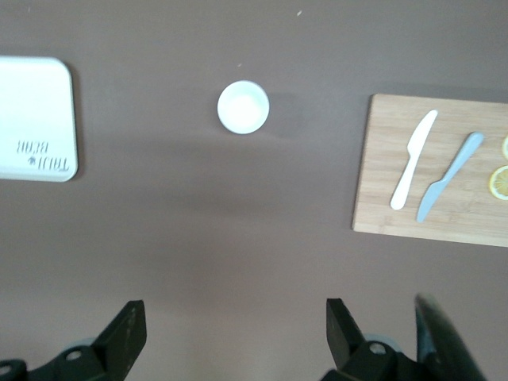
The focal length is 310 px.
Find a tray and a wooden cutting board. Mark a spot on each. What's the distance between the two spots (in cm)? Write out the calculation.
Tray: pixel (36, 119), depth ≈ 57.0 cm
Wooden cutting board: pixel (433, 170), depth ≈ 51.7 cm
Gap across the image ≈ 72.0 cm
Depth gap = 57.0 - 51.7 = 5.3 cm
Distance = √(gap across the image² + depth gap²) = √(72.0² + 5.3²) = 72.2 cm
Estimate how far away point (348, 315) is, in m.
0.127
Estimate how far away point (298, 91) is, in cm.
52.5
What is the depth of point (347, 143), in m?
0.534
